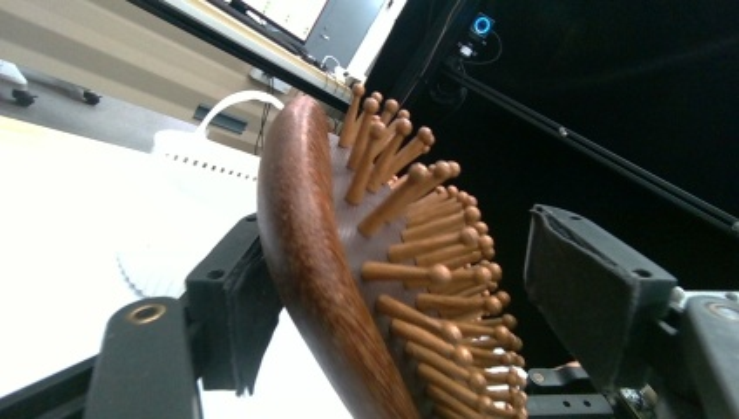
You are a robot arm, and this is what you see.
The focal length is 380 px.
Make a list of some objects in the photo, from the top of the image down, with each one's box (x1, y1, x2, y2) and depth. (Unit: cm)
1. blue ring light camera: [471, 12, 495, 40], 146.9 cm
2. white plastic basket: [117, 91, 284, 297], 25.7 cm

